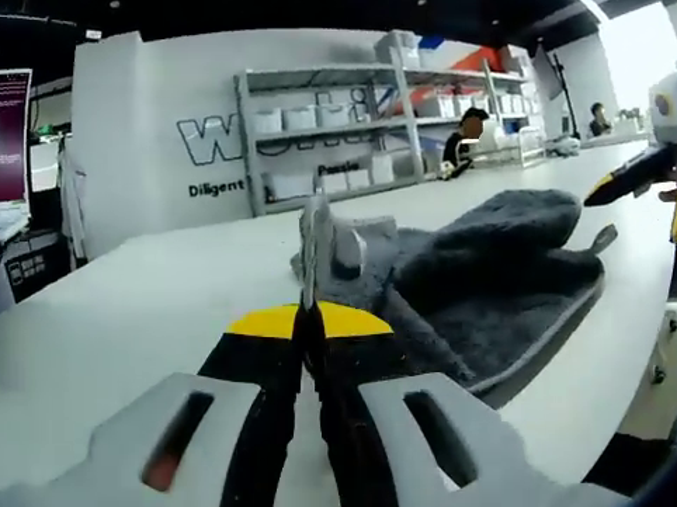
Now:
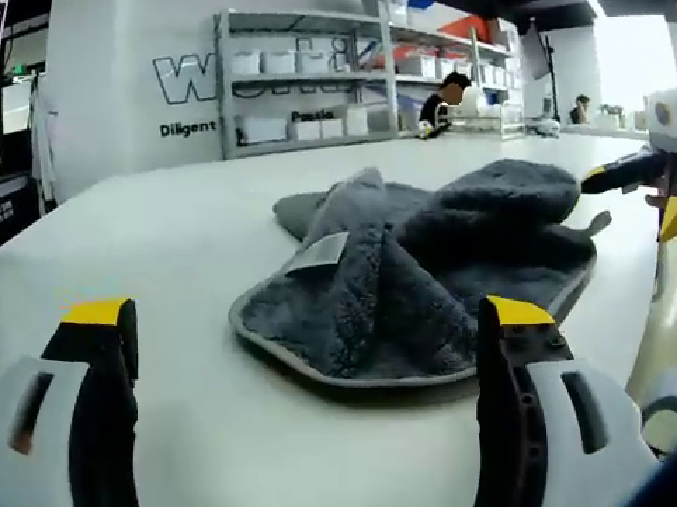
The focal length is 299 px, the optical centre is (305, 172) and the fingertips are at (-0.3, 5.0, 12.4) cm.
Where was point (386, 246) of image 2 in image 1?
[386, 290]
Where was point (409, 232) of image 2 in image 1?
[404, 276]
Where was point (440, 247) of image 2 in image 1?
[433, 287]
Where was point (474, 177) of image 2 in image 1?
[472, 214]
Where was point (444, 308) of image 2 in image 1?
[427, 343]
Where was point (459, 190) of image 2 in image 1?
[453, 230]
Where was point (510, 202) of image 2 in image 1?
[502, 235]
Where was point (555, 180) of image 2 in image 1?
[554, 204]
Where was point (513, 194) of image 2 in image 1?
[506, 226]
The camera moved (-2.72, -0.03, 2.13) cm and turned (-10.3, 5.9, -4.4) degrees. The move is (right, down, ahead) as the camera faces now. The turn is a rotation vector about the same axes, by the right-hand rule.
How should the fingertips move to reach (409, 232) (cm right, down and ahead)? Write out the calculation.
Match in image 1: (404, 276)
Lens distortion: small
With the camera's turn undone = (404, 276) rotated by (10.3, -5.9, 4.4) degrees = (362, 222)
Parallax in x = 362 - 409 = -47 px
Pixels from centre = 362 - 305 = 57 px
Depth = (focal length * move right - pixels from centre * move ahead) / parallax = (299 * (-2.72) - 57 * 2.13) / (-47) = (-813.28 - 121.41) / (-47) = -934.69 / (-47) = 19.9 cm
Right of the camera ~ 7.3 cm
Down from the camera ~ 4.2 cm
From the fingertips = (right, down, depth) - fingertips = (7.3, 4.2, 19.9) - (-0.3, 5.0, 12.4) = (7.6, -0.8, 7.5) cm
Is that point where the fingertips would close? no
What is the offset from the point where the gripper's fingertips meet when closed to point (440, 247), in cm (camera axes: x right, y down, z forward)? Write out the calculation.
Match in image 1: (433, 287)
Lens distortion: large, but it has little effect on this depth
With the camera's turn undone = (433, 287) rotated by (10.3, -5.9, 4.4) degrees = (386, 233)
Parallax in x = 386 - 440 = -54 px
Pixels from centre = 386 - 305 = 81 px
Depth = (focal length * move right - pixels from centre * move ahead) / parallax = (299 * (-2.72) - 81 * 2.13) / (-54) = (-813.28 - 172.53) / (-54) = -985.81 / (-54) = 18.3 cm
Right of the camera ~ 9.1 cm
Down from the camera ~ 5.1 cm
From the fingertips = (right, down, depth) - fingertips = (9.1, 5.1, 18.3) - (-0.3, 5.0, 12.4) = (9.4, 0.1, 5.9) cm
Is that point where the fingertips would close? no
